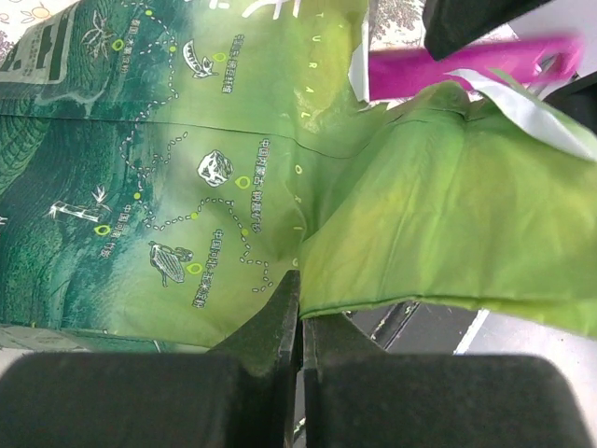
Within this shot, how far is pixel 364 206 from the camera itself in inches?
4.59

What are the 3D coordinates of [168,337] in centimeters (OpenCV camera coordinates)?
(-4.5, 4.0, 14.0)

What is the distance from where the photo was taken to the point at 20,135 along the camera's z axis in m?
0.171

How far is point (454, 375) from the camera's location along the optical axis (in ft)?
0.104

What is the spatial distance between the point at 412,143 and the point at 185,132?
0.092 metres

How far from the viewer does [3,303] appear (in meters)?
0.150

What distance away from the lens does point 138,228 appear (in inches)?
6.18

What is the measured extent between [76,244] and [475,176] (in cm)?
14.3

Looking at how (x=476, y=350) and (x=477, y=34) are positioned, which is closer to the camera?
(x=477, y=34)

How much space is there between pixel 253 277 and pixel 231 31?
0.114 meters

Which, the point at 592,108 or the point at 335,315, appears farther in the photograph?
the point at 592,108

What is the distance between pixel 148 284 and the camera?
0.148 meters

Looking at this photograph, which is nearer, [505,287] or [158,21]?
[505,287]

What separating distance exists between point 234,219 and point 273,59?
7.6cm

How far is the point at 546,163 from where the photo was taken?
11.4cm

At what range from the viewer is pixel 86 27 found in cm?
18.3

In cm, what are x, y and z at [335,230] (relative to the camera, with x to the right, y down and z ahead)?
(1.1, 0.2, 11.7)

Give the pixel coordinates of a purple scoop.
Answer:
[471, 63]

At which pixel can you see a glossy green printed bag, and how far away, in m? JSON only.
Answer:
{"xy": [145, 168], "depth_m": 0.164}
